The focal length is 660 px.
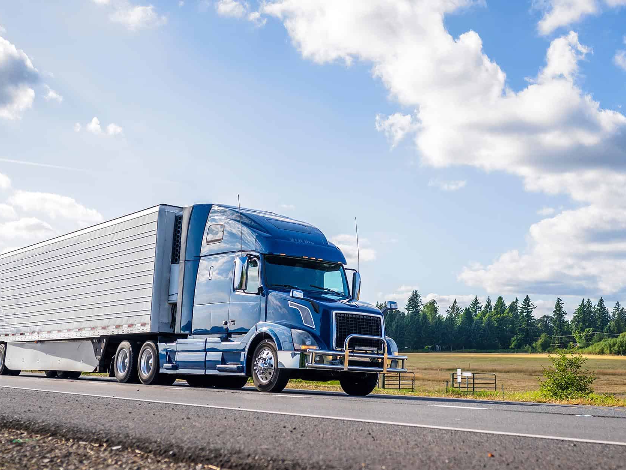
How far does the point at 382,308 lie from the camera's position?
14.3m

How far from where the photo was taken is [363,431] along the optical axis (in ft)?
18.6

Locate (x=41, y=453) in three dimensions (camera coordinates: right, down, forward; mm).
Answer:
(-2049, 1648, 4903)

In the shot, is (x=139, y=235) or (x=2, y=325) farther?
(x=2, y=325)

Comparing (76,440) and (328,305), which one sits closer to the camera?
(76,440)

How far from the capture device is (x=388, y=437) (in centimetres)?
530

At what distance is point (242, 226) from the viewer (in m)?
14.5

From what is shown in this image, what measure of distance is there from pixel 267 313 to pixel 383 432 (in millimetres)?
7866

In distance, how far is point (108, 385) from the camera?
14.7m

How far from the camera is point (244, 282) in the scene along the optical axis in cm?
1361

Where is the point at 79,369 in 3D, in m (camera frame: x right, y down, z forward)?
(-6.91, 3.96, 19.22)

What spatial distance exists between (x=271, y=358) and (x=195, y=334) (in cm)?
300

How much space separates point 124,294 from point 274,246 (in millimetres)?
5440

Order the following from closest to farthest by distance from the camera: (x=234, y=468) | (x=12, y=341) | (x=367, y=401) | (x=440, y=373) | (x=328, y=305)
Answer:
(x=234, y=468), (x=367, y=401), (x=328, y=305), (x=12, y=341), (x=440, y=373)

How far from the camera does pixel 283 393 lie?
12576 millimetres

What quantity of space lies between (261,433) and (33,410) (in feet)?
11.1

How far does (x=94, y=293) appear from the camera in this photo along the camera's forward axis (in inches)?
730

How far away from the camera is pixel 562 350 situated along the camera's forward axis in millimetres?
28010

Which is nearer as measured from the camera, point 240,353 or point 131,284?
point 240,353

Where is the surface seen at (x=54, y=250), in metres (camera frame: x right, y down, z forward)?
(-8.48, 0.51, 21.33)

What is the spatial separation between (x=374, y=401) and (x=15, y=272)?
58.9 feet

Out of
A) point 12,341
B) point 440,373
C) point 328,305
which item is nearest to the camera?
point 328,305

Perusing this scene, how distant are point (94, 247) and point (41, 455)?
48.9ft
